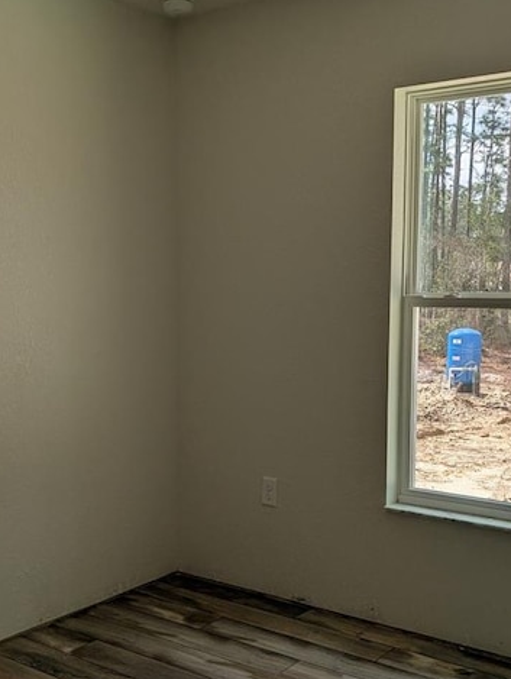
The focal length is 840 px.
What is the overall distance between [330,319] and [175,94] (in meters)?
1.29

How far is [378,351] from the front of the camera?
334 cm

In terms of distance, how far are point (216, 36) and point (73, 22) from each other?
638 millimetres

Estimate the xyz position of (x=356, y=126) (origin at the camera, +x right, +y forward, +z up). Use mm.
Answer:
(398, 3343, 834)

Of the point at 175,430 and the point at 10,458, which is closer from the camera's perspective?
the point at 10,458

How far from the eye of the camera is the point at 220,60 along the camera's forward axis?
3.71m

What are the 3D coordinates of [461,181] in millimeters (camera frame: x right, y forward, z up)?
(776, 3201, 593)

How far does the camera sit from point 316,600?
11.6 feet

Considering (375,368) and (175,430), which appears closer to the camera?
(375,368)

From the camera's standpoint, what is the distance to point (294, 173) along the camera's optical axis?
351 cm

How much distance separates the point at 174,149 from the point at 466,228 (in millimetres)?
1426

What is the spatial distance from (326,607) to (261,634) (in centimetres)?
37

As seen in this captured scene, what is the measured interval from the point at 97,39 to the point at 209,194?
783 mm

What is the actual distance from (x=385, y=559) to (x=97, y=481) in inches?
49.4

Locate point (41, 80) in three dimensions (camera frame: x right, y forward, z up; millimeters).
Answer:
(-828, 3288, 999)

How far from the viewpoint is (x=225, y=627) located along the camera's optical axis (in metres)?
3.33

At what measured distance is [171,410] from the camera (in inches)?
155

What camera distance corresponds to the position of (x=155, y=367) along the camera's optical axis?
3.85 meters

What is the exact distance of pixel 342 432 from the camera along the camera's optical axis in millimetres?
3443

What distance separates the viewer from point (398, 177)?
3.30 m

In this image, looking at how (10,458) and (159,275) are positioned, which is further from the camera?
(159,275)
